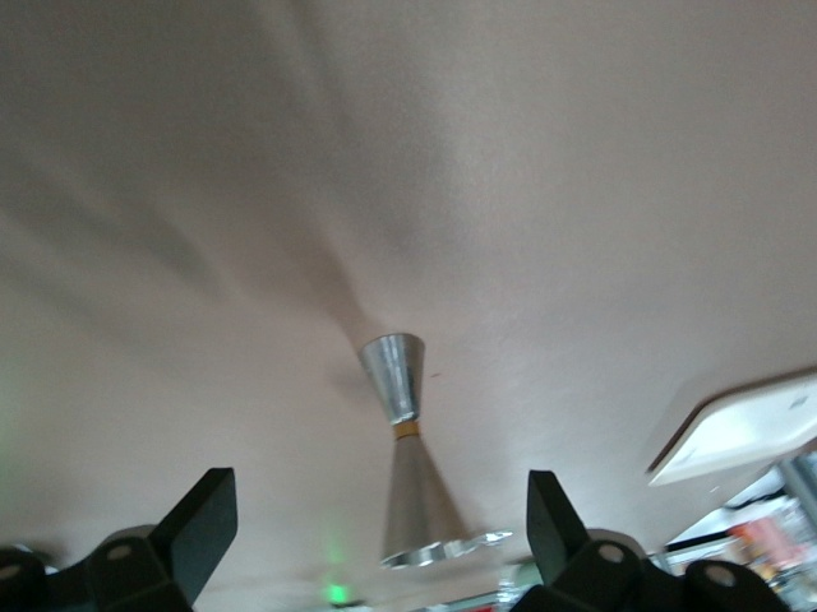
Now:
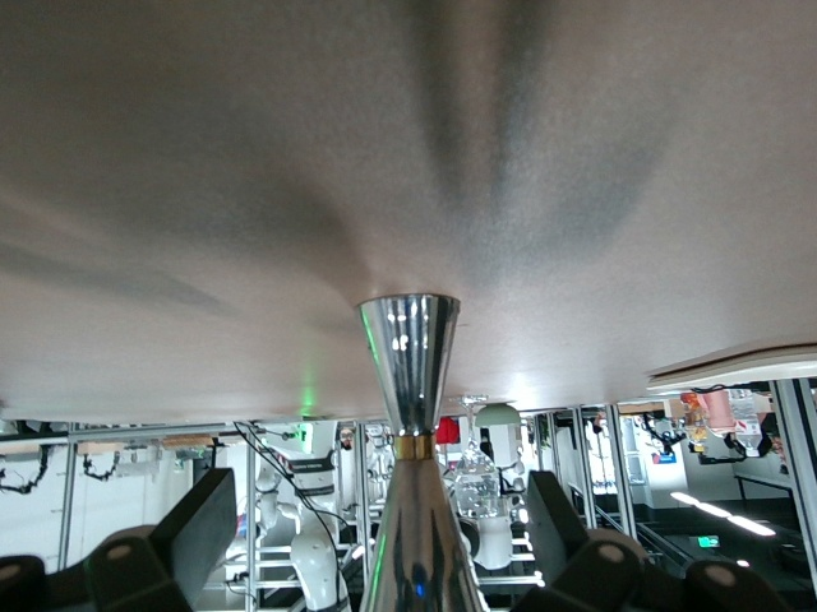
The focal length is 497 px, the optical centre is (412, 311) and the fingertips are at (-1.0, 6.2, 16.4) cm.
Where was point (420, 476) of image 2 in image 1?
[416, 450]
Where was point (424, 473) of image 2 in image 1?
[418, 447]
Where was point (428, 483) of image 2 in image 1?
[423, 456]
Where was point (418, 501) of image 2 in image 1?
[417, 479]
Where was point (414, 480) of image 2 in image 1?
[411, 457]
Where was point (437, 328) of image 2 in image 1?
[412, 356]
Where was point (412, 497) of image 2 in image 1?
[413, 477]
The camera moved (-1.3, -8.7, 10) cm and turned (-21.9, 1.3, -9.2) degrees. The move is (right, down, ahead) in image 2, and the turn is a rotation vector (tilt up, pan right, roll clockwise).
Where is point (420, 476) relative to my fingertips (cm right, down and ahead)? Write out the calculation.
In image 1: (416, 450)
Lens distortion: small
With the camera's turn undone = (416, 450) rotated by (21.9, -1.3, 9.2) degrees = (398, 255)
Disparity in y = 255 - 476 = -221 px
Pixels from centre = 255 - 311 = -56 px
Depth = (focal length * move down - pixels from centre * move ahead) / disparity = (497 * (-8.7) - (-56) * 10) / (-221) = (-4323.9 - (-560)) / (-221) = -3763.9 / (-221) = 17.0 cm
Right of the camera = (x - centre x) * depth / focal length = (420 - 412) * 17.0 / 497 = 0.3 cm
Down from the camera = (y - centre y) * depth / focal length = (476 - 311) * 17.0 / 497 = 5.6 cm
From the fingertips = (right, down, depth) - fingertips = (0.3, 5.6, 17.0) - (-1.0, 6.2, 16.4) = (1.3, -0.6, 0.6) cm
Is that point where the fingertips would close? maybe
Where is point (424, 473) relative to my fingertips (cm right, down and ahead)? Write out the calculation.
In image 1: (418, 447)
Lens distortion: small
With the camera's turn undone = (418, 447) rotated by (21.9, -1.3, 9.2) degrees = (401, 253)
Disparity in y = 253 - 473 = -220 px
Pixels from centre = 253 - 311 = -58 px
Depth = (focal length * move down - pixels from centre * move ahead) / disparity = (497 * (-8.7) - (-58) * 10) / (-220) = (-4323.9 - (-580)) / (-220) = -3743.9 / (-220) = 17.0 cm
Right of the camera = (x - centre x) * depth / focal length = (424 - 412) * 17.0 / 497 = 0.4 cm
Down from the camera = (y - centre y) * depth / focal length = (473 - 311) * 17.0 / 497 = 5.5 cm
From the fingertips = (right, down, depth) - fingertips = (0.4, 5.5, 17.0) - (-1.0, 6.2, 16.4) = (1.4, -0.7, 0.6) cm
Is that point where the fingertips would close? maybe
